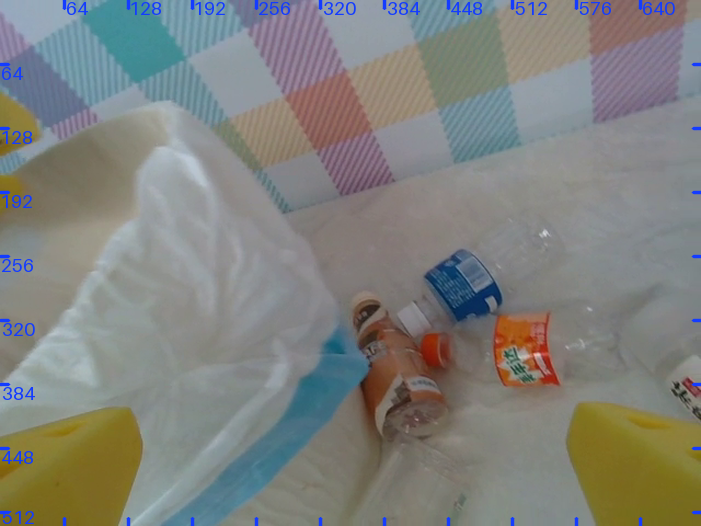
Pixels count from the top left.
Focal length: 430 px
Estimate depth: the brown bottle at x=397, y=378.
about 345 millimeters
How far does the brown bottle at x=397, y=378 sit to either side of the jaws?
right 39 millimeters
